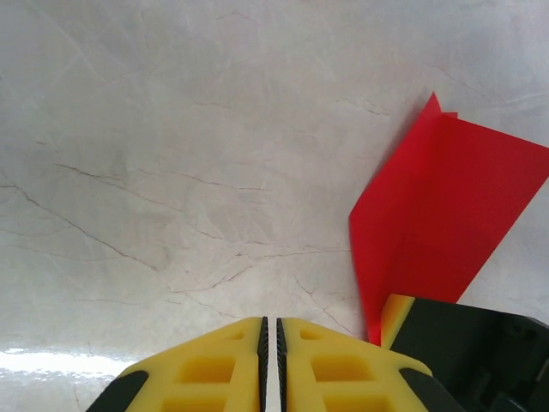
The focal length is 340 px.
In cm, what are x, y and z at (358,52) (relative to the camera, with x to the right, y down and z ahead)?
(4.9, -8.4, 18.2)

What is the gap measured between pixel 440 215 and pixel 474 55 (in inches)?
4.58

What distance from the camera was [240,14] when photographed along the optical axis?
14.9cm

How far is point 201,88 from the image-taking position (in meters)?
0.145

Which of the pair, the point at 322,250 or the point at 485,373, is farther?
the point at 322,250

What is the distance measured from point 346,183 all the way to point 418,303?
0.238 feet

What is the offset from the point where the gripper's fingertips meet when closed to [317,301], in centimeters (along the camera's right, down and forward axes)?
(2.6, 1.7, 9.4)

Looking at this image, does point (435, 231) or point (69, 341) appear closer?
point (69, 341)

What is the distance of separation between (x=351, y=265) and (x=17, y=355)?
15.9cm

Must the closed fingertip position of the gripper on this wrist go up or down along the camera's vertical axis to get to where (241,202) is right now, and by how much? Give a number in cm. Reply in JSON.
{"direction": "up", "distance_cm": 3.7}

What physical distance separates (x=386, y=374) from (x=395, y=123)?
0.556 feet

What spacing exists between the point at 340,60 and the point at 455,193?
0.107 m

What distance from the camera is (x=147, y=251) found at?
14.1 cm

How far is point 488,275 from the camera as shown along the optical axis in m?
0.266

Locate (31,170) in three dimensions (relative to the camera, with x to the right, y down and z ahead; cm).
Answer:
(-8.5, -1.3, 11.9)

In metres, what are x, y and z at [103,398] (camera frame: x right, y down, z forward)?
(-0.027, 0.032, 0.055)

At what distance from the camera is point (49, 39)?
0.118 m

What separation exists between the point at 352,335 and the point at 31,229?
173mm

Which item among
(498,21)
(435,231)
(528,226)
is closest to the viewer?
(435,231)

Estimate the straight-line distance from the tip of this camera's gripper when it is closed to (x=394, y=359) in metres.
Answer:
0.036

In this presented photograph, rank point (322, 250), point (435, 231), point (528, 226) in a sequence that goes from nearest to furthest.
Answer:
point (322, 250) < point (435, 231) < point (528, 226)

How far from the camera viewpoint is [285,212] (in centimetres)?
17.1

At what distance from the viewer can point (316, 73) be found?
0.560ft

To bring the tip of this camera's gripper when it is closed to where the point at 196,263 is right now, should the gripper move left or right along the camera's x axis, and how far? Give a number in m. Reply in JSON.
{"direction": "left", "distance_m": 0.034}

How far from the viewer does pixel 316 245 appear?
0.182m

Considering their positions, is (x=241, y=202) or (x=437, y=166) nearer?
(x=241, y=202)

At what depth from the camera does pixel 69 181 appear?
0.125 metres
